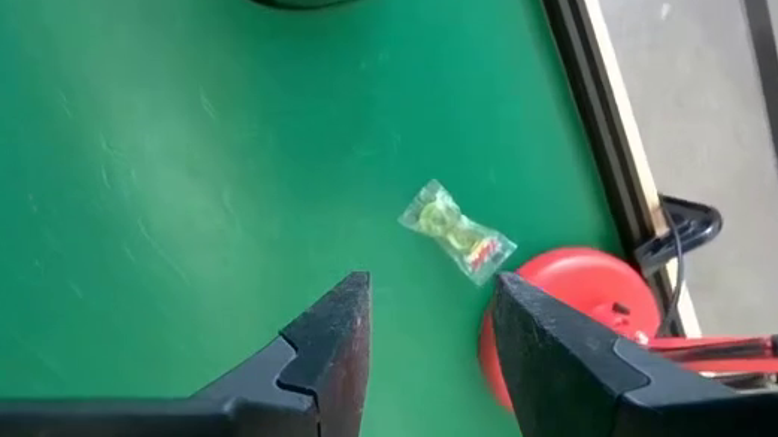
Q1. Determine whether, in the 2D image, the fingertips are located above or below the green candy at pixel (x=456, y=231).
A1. below

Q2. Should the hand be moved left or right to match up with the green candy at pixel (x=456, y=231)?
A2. right

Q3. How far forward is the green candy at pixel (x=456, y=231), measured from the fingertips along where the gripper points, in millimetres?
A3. 231 millimetres

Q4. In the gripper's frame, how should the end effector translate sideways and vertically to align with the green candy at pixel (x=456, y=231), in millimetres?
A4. 31 millimetres right, 78 millimetres down

